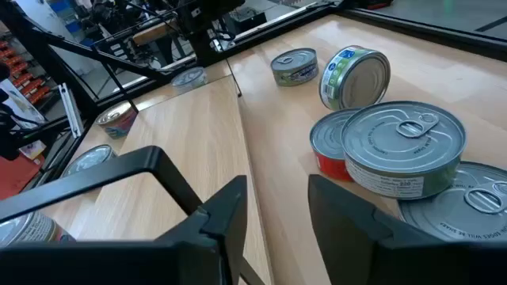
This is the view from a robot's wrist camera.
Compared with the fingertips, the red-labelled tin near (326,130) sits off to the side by 74 millimeters to the right.
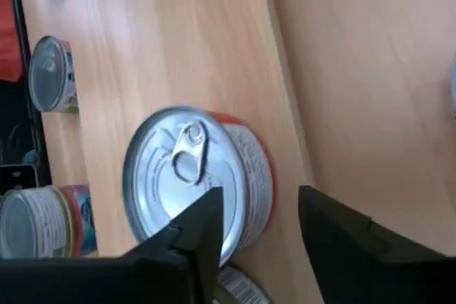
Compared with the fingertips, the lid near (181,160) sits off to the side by 37 millimeters to the left.
